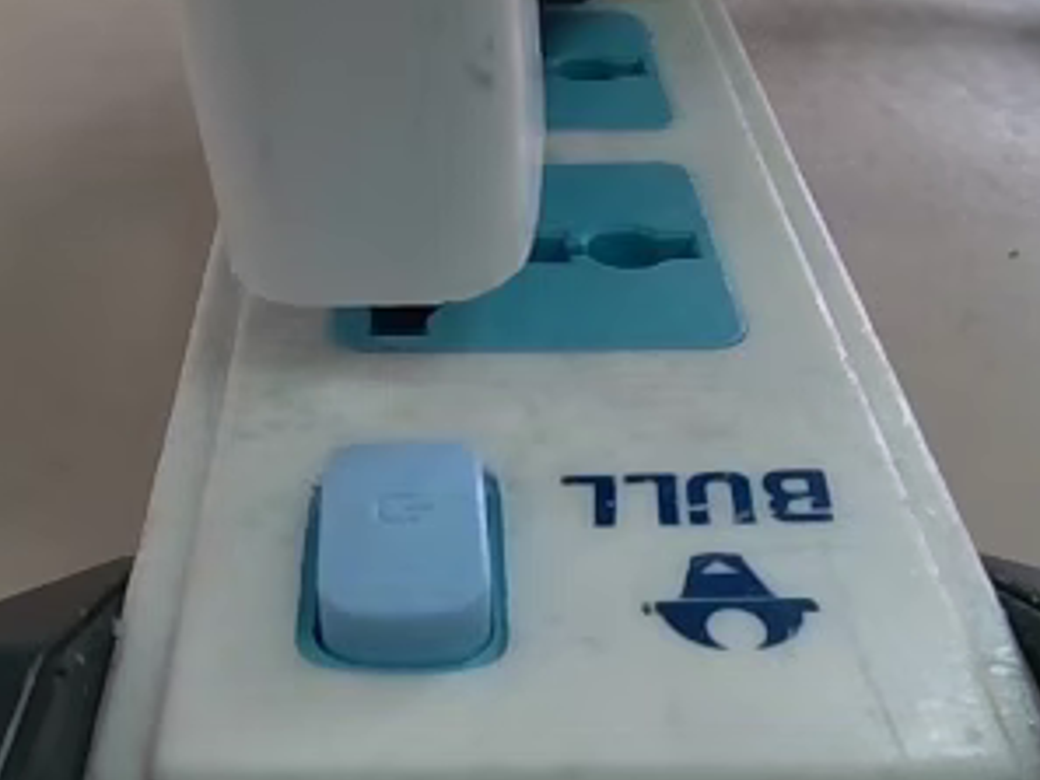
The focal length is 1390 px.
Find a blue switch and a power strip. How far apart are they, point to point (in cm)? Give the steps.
Blue switch: at (400, 515), depth ≈ 8.7 cm
Power strip: at (751, 746), depth ≈ 7.7 cm
Offset in the image plane ≈ 2.3 cm
Depth offset = 8.7 - 7.7 = 1.0 cm
Distance = sqrt(offset in the image plane^2 + depth offset^2) = sqrt(2.3^2 + 1.0^2) = 2.5 cm
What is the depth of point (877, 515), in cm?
9.2
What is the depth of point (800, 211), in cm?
12.9
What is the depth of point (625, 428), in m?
0.099
